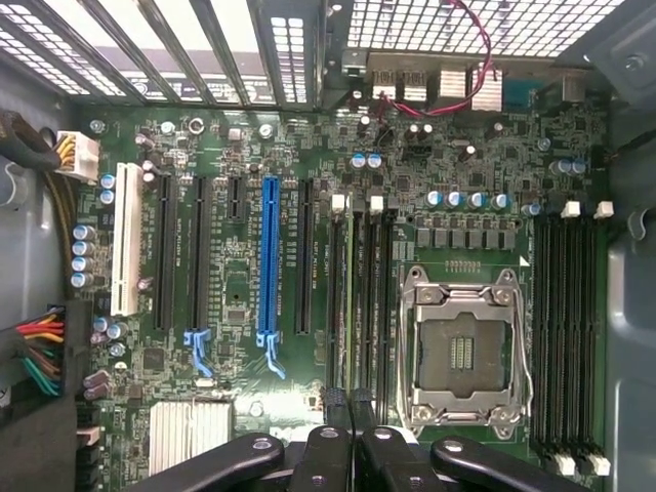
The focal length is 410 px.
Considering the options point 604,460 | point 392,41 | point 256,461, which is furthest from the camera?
point 604,460

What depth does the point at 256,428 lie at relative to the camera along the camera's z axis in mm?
240

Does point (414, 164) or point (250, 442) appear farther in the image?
point (414, 164)

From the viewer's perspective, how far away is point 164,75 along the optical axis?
0.20m

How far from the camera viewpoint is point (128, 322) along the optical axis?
0.784 feet

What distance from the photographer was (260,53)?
0.585 feet

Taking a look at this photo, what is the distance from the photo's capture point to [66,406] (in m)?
0.21

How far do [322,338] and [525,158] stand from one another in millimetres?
168

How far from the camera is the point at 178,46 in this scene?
175 mm

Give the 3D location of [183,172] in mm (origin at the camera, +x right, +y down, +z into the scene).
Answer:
(-86, -47, 243)

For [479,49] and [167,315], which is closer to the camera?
[479,49]

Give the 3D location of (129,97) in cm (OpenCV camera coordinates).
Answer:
(-11.4, -8.8, 23.1)

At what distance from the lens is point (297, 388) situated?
24.1 centimetres

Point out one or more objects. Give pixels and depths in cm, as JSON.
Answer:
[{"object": "empty processor socket", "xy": [461, 354], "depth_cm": 24.2}, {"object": "ram", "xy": [349, 297], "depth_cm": 23.8}]

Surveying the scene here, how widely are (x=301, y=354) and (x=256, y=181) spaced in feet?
0.35

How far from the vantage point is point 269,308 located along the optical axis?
0.24 meters

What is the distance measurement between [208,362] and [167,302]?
0.141 ft

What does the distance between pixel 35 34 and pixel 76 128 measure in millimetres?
80
